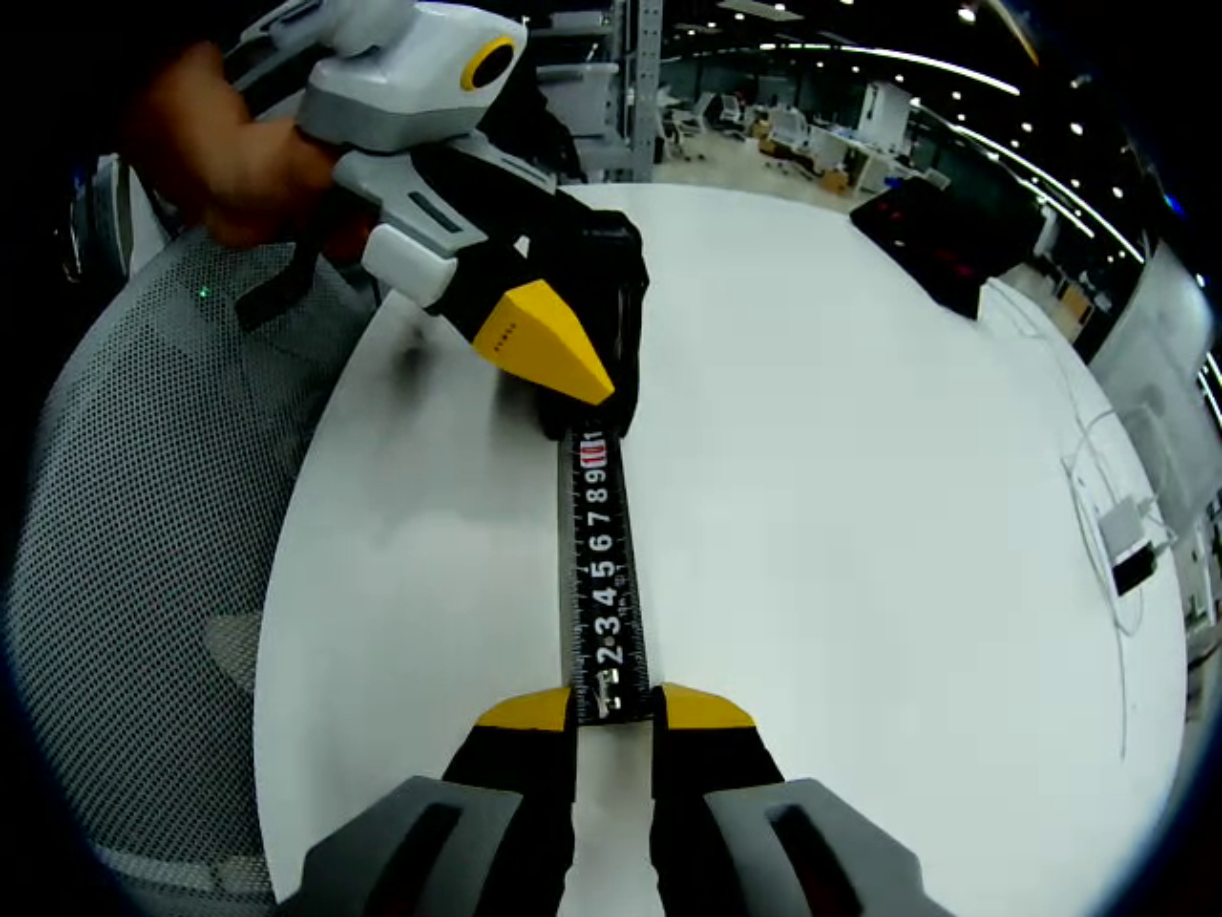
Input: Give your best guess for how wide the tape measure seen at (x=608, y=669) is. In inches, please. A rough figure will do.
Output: 1
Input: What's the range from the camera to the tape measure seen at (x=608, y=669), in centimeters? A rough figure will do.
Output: 11
